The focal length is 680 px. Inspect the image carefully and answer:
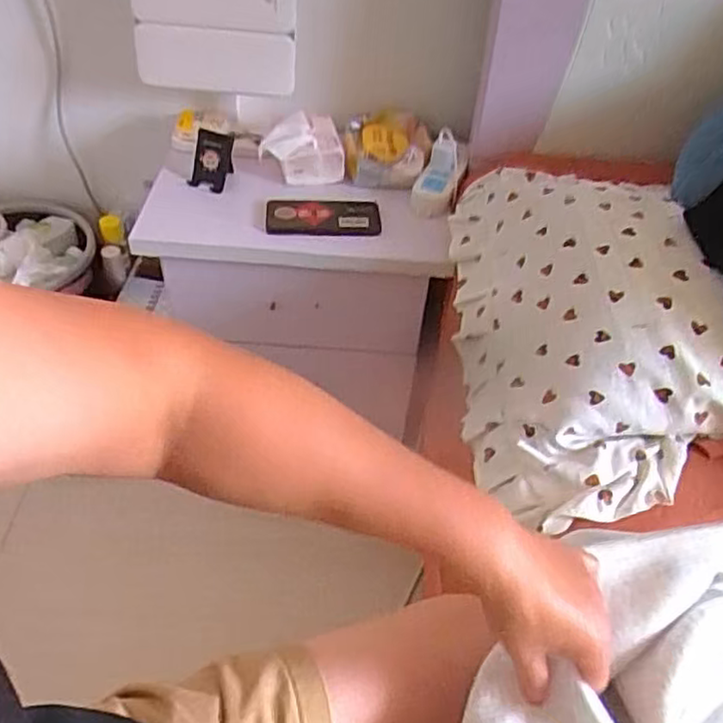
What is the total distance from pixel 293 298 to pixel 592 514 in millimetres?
534

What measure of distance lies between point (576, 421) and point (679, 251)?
0.239 meters

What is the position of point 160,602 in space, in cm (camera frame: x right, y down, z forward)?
(-29.5, 35.4, 99.4)

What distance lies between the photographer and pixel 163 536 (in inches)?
39.22

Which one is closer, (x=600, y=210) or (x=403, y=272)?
(x=600, y=210)

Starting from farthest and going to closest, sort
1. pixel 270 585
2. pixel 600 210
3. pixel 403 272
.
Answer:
pixel 270 585, pixel 403 272, pixel 600 210

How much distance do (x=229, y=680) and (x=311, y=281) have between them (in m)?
0.611

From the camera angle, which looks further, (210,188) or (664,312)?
(210,188)

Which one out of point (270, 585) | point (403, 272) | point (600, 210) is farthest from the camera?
point (270, 585)

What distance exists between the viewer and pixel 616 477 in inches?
25.23

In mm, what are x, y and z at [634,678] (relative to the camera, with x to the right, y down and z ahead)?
(186, 216, 459)

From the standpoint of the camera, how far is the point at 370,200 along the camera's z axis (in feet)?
3.359

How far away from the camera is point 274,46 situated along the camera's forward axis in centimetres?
98.3

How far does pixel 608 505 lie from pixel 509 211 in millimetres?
410

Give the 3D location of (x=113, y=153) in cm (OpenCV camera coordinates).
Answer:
(-43.9, -36.8, 119.5)

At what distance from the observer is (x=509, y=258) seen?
0.822 metres

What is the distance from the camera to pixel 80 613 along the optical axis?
0.969m

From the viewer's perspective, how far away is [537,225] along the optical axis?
2.668 feet

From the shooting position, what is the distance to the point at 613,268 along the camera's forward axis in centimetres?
74.1

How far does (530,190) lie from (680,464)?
0.399 metres

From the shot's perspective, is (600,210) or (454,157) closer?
(600,210)

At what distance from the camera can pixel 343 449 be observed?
35.5cm

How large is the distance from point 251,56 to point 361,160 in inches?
8.88
